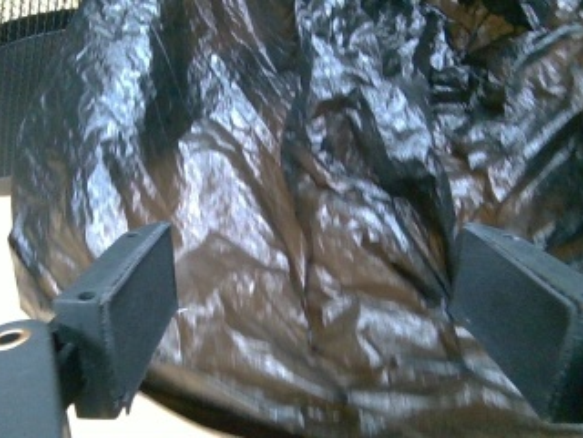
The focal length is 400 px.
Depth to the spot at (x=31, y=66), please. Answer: ~29.1 cm.
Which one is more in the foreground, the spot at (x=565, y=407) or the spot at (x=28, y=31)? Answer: The spot at (x=565, y=407).
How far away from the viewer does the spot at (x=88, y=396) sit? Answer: ~6.6 cm.
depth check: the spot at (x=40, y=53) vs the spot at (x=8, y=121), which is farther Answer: The spot at (x=40, y=53).
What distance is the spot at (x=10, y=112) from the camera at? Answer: ~26.2 cm.
